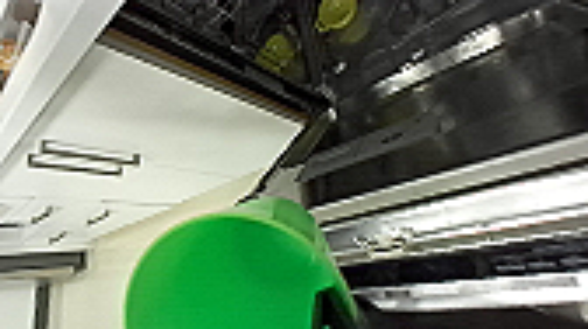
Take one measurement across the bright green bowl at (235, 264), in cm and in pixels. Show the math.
Actual size ≈ 9.2 cm
Edges: (138, 264), (334, 264)
Size in the image = 334 − 138 = 196 px
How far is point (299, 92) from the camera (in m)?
0.860
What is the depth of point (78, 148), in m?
0.878
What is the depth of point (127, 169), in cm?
110.9
